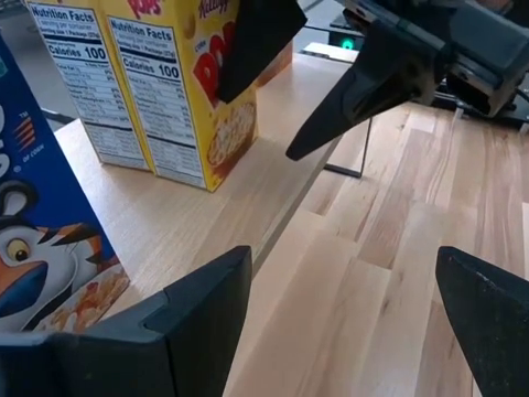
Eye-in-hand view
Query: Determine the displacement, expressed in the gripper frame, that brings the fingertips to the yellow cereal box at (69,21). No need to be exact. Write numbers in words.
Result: Left: thirteen centimetres, up: eight centimetres, forward: ten centimetres.
